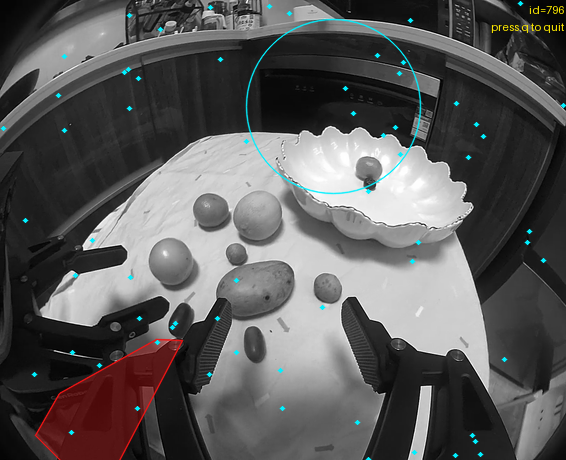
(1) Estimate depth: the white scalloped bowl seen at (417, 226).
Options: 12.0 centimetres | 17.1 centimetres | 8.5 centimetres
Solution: 17.1 centimetres
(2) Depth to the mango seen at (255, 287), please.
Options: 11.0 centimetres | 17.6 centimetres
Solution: 17.6 centimetres
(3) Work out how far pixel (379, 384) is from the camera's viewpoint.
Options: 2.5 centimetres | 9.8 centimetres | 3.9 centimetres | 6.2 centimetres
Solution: 6.2 centimetres
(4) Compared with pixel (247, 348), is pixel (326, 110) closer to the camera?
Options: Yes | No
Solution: No
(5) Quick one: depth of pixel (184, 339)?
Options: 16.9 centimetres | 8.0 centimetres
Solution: 8.0 centimetres
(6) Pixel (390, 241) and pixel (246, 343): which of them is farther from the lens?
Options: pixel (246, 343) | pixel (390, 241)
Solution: pixel (390, 241)
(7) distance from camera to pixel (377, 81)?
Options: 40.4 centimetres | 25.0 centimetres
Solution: 40.4 centimetres
